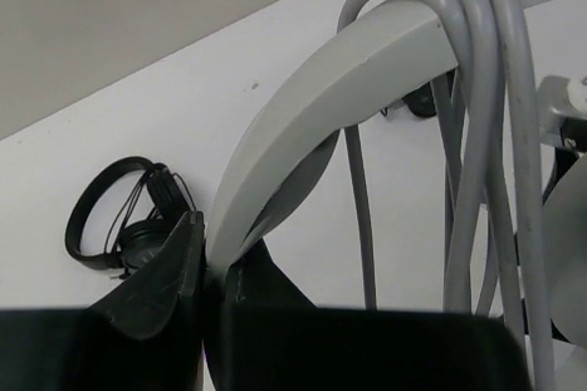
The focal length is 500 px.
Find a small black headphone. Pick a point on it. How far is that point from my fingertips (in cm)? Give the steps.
Where the fingertips would meet: pixel (222, 227), depth ≈ 14.9 cm
Small black headphone: pixel (137, 243), depth ≈ 53.4 cm
Ahead = object depth - fingertip depth = 53.4 - 14.9 = 38.5 cm
Right of the fingertips ≈ -10.7 cm
Down from the fingertips ≈ 6.1 cm
Total distance = √(ahead² + right² + down²) = √(38.5² + (-10.7)² + 6.1²) = 40.4 cm
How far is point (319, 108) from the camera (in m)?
0.085
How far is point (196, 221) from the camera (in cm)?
13.4
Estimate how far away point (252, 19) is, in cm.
77.6
